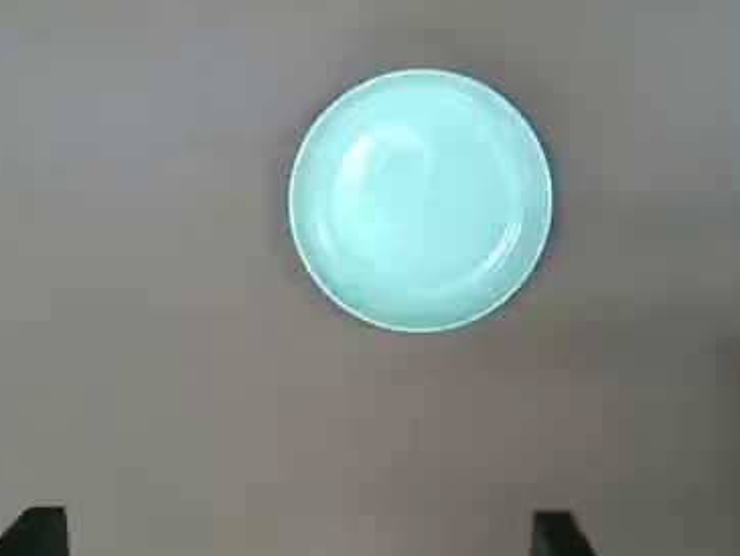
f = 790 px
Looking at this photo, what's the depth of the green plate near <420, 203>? I'd estimate 0.612 meters.
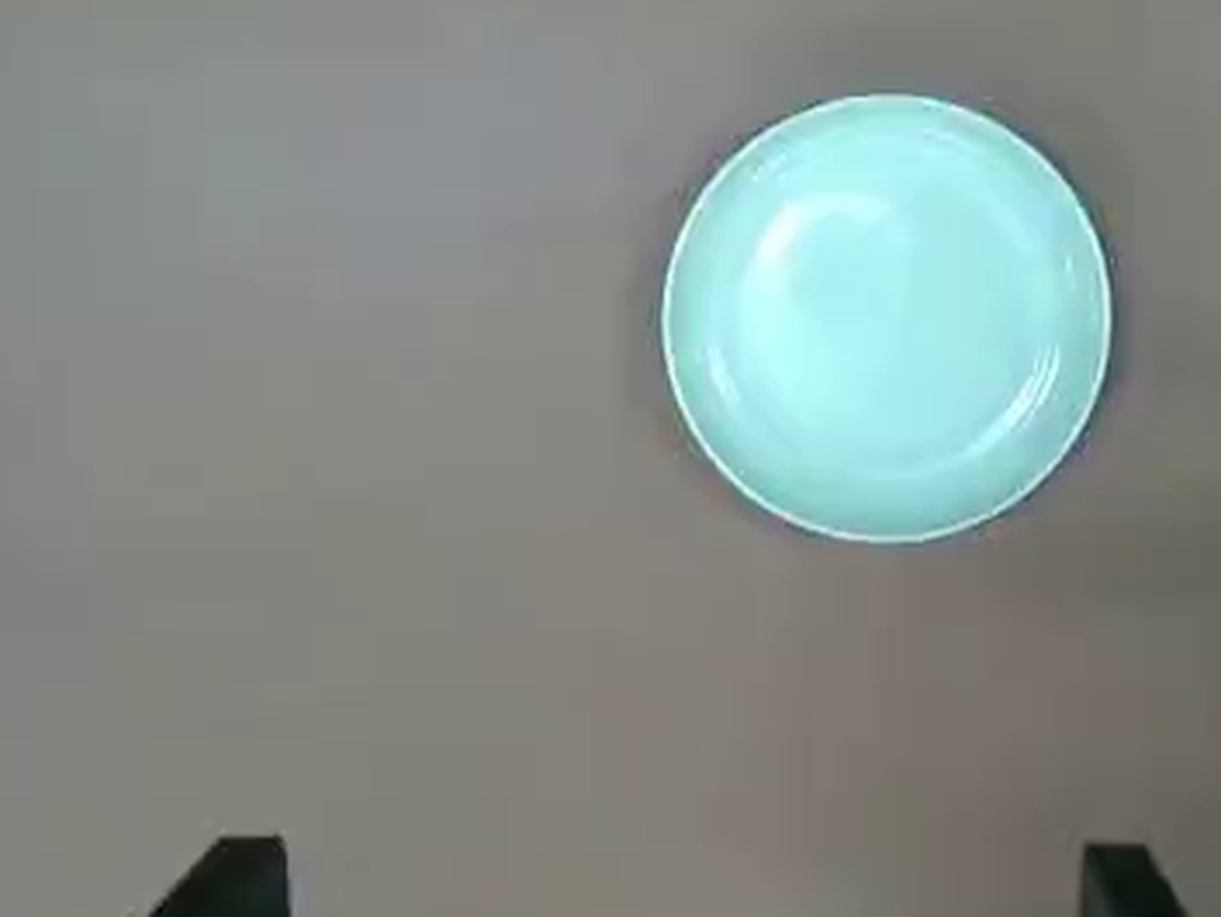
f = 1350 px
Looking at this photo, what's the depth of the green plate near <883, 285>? I'd estimate 0.610 meters.
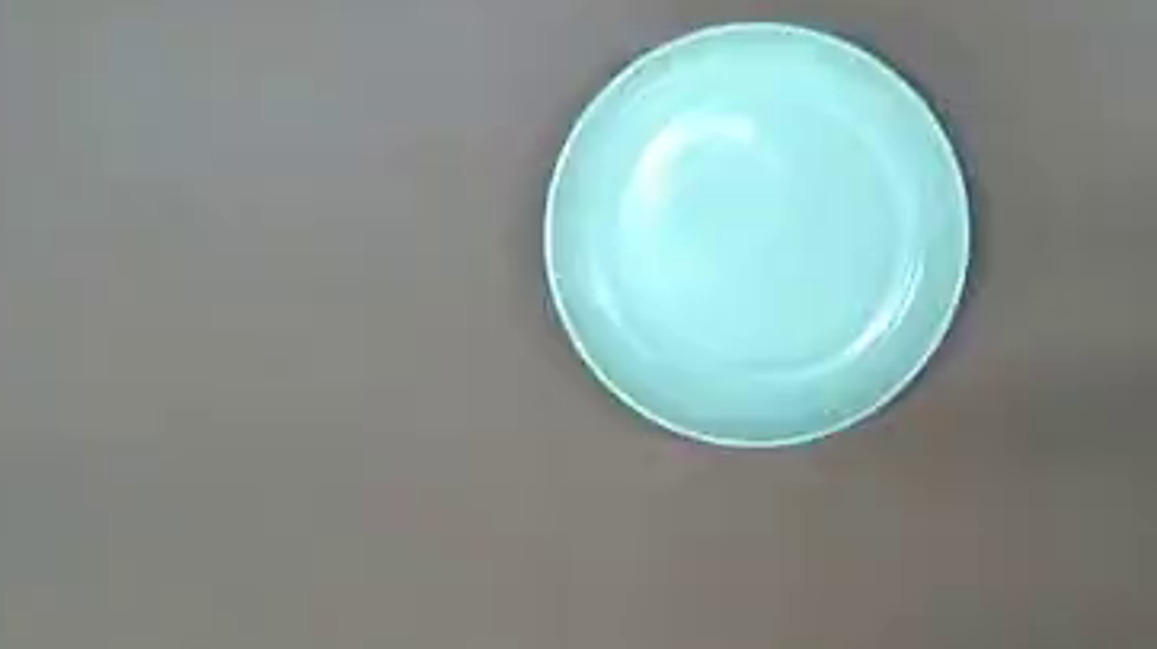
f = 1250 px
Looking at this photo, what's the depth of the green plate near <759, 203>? I'd estimate 0.594 meters.
